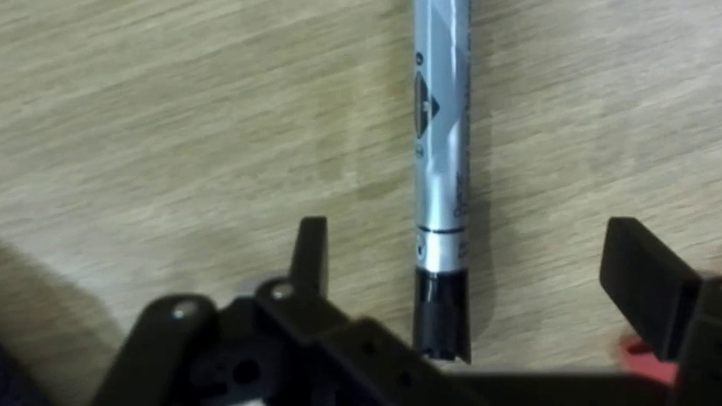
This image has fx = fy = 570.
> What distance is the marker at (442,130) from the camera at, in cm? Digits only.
15.8
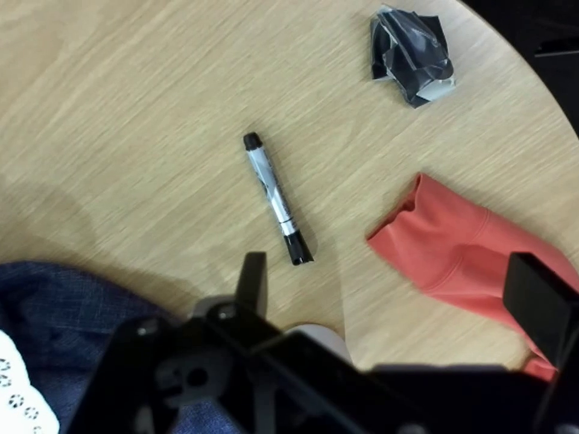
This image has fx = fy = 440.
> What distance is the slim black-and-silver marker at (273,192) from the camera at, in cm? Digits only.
39.8
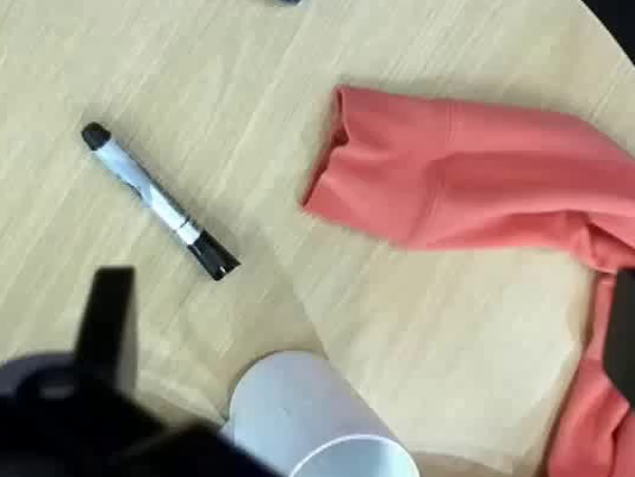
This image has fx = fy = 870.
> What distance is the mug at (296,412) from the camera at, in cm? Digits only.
52.7
